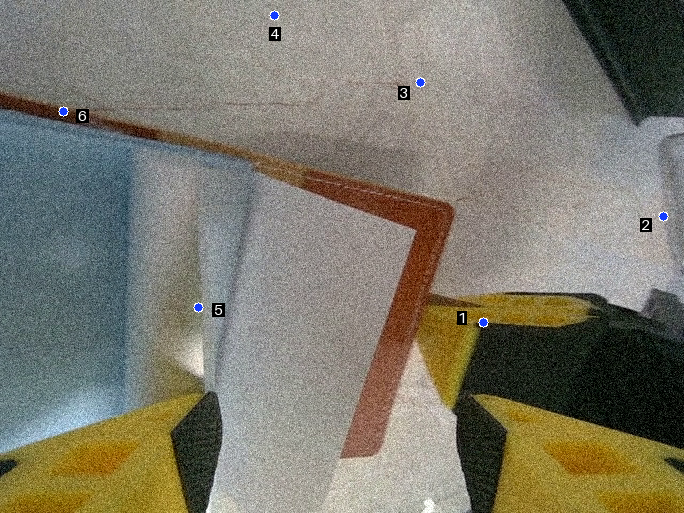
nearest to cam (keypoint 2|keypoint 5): keypoint 5
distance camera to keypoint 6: 9.3 centimeters
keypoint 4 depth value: 11.4 centimeters
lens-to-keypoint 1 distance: 14.7 centimeters
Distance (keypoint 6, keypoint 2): 45.7 centimeters
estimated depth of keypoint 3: 15.3 centimeters
